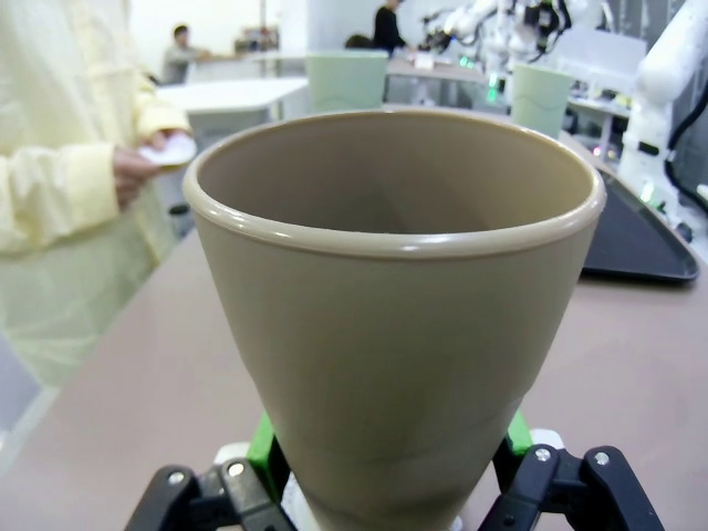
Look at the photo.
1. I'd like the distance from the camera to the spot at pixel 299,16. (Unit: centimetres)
326.5 cm
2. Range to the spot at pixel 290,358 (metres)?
0.064 m
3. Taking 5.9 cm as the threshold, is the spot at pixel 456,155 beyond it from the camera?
Yes
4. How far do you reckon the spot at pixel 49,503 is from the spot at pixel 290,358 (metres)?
0.201 m
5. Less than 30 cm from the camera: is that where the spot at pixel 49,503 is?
Yes
